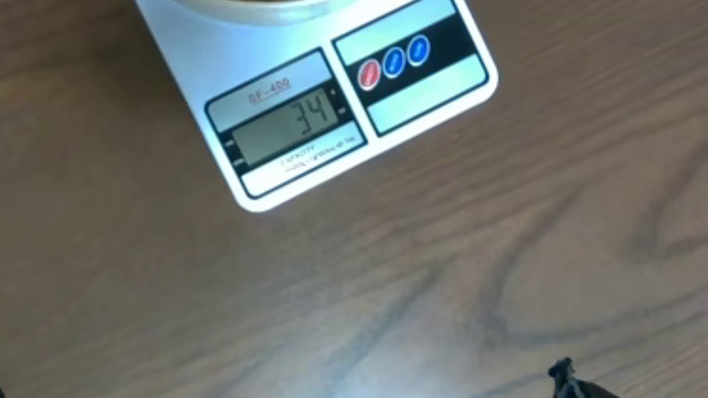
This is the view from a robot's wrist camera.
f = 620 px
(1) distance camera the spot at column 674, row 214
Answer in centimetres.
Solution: Estimated at 35.2 cm.
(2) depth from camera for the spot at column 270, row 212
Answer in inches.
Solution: Roughly 12.7 in.
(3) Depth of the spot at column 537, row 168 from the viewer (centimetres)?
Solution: It's 34.4 cm away.
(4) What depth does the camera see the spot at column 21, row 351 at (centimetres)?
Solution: The camera is 29.8 cm from the spot at column 21, row 351.
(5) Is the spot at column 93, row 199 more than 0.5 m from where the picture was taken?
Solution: no
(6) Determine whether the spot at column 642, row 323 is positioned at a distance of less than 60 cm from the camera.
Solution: yes
